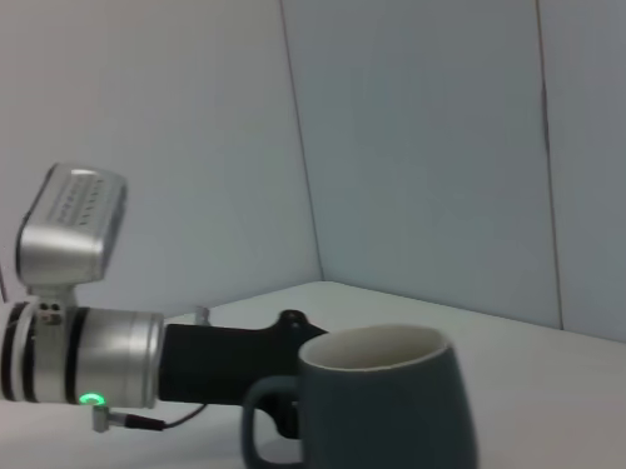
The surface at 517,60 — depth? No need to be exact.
Depth: 655 millimeters.
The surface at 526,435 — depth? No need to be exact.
Depth: 474 millimeters.
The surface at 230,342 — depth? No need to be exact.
Depth: 462 millimeters.
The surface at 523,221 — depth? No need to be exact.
Depth: 687 millimeters.
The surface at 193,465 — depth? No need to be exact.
Depth: 492 millimeters.
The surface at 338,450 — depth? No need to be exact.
Depth: 386 millimeters.
